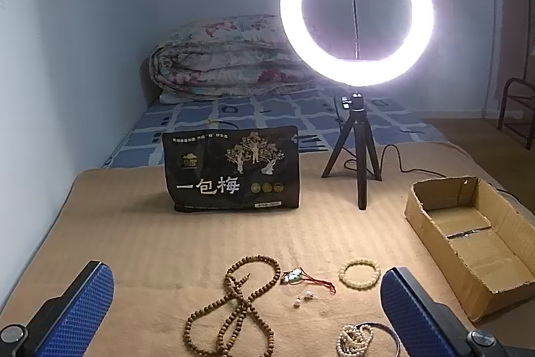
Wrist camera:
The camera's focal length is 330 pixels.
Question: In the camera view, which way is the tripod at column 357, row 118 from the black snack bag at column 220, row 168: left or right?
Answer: right

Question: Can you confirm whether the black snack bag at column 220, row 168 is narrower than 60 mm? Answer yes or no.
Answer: no

